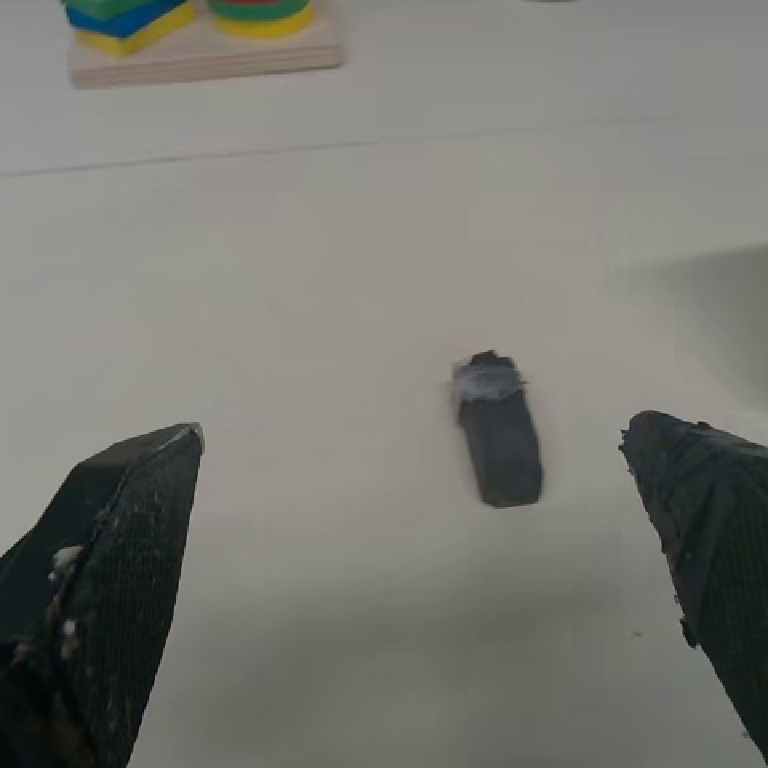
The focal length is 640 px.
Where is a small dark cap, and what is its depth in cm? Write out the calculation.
Location: (500, 429)
Endpoints: (477, 353), (517, 505)
Size in the image = √((517 − 477)² + (505 − 353)²) = 157 px
True size ≈ 4.2 cm
Depth = focal length × true size / size in the image = 640 × 4.2 / 157 = 17.1 cm
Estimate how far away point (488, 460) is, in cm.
15.4
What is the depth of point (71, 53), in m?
0.310
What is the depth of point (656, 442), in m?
0.092
